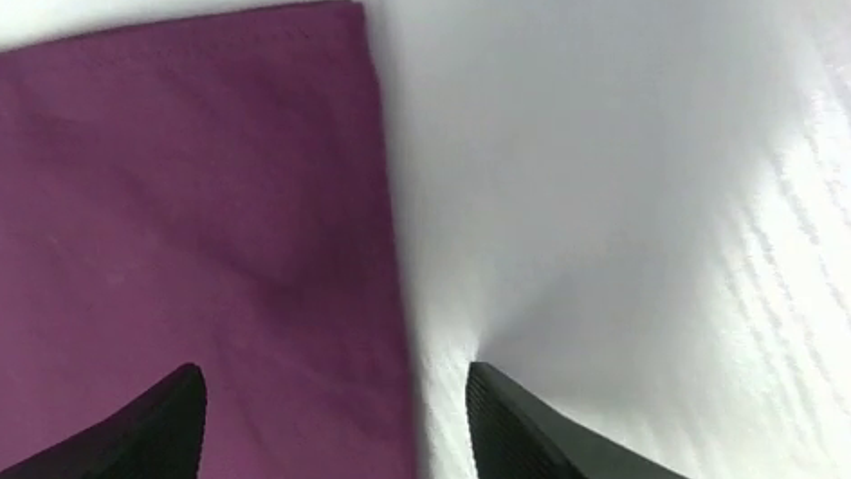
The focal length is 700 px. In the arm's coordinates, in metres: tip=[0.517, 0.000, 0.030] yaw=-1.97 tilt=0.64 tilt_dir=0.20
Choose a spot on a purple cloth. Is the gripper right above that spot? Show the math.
Purple cloth: pixel (15, 233)
Going straight down, the gripper lands at: (356, 353)
Offset right in the image ≈ -0.097 m
Offset up in the image ≈ 0.018 m
Image right, in the arm's axes = (cos(yaw), sin(yaw)) = (cos(-1.97), sin(-1.97)) = (-0.389, -0.921)
Image up, in the arm's axes = (-sin(yaw), cos(yaw)) = (0.921, -0.389)
Move = offset right · image right + offset up · image up = -0.097 · (-0.389, -0.921) + 0.018 · (0.921, -0.389) = (0.054, 0.082) m
New position = tip + move = (0.517, 0.000) + (0.054, 0.082) = (0.571, 0.082) m
Distance to move = √(0.054² + 0.082²) = 0.098 m
Lined up (within 0.02 m)? 0.098 ≥ 0.02, so no
